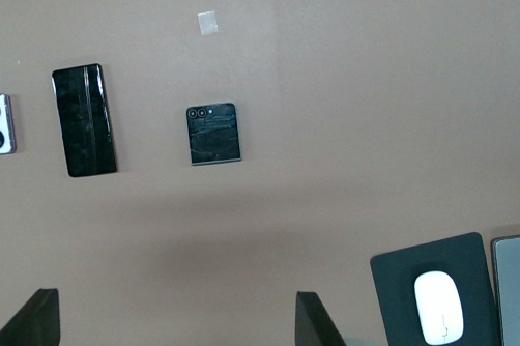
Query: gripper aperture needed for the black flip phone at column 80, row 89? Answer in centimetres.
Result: 7.2 centimetres
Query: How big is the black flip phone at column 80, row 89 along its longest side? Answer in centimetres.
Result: 15.5 centimetres
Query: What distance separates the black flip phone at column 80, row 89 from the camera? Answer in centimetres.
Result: 57.5 centimetres
